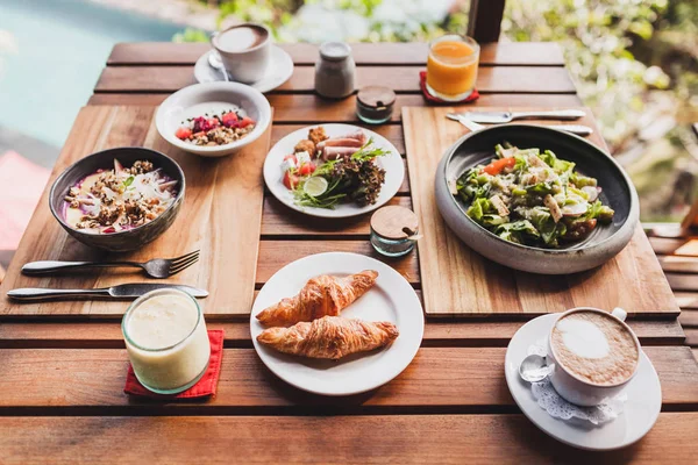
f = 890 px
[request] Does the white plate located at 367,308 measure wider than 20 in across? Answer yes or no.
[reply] No.
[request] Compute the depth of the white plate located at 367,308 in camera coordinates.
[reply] 39.2 in.
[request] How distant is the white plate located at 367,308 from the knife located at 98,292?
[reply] 12.0 in.
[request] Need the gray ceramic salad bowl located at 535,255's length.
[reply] 9.8 in.
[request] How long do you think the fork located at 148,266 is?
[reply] 8.0 in.
